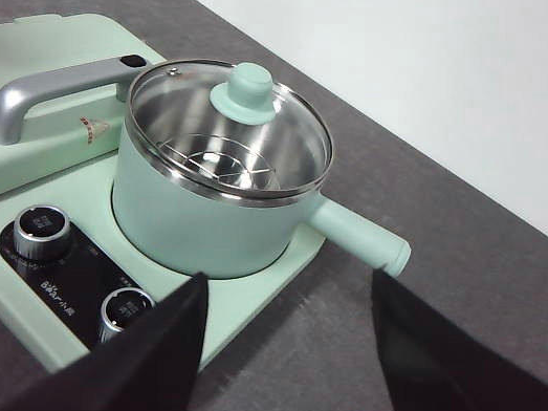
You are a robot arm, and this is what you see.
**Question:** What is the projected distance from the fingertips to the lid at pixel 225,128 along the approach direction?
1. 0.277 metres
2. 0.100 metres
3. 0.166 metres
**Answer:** 1. 0.277 metres

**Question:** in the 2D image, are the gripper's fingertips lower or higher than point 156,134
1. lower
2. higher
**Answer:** 1. lower

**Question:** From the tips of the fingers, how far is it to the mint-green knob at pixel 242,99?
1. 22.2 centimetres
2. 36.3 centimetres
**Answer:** 1. 22.2 centimetres

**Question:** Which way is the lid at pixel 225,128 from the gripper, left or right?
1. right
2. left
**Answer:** 2. left

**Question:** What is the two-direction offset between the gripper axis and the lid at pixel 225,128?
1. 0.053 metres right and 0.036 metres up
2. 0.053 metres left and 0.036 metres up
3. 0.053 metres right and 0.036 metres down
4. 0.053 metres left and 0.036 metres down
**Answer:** 4. 0.053 metres left and 0.036 metres down

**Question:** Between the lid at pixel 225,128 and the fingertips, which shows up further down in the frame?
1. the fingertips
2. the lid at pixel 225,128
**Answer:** 1. the fingertips

